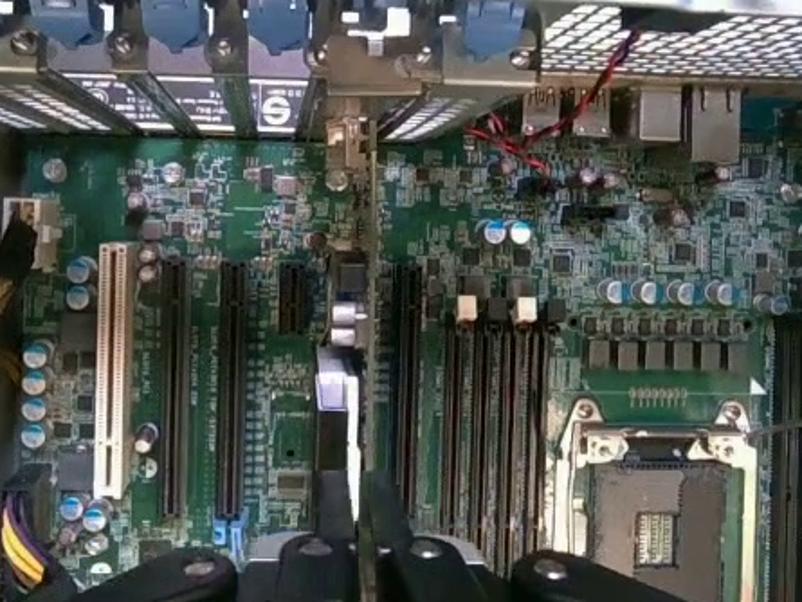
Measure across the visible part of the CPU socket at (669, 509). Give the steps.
Real size ≈ 7.9 cm
Edges: (552, 508), (759, 511)
Size in pixels = √((759 - 552)² + (511 - 508)²) = 207 px
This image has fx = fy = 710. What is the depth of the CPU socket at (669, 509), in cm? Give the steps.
Distance = focal length × real size / size in pixels = 710 × 7.9 / 207 = 27.1 cm
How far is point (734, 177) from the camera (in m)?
0.261
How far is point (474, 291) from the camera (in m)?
0.254
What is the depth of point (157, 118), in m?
0.216
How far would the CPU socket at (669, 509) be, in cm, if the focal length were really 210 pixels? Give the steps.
Distance = focal length × real size / size in pixels = 210 × 7.9 / 207 = 8.0 cm
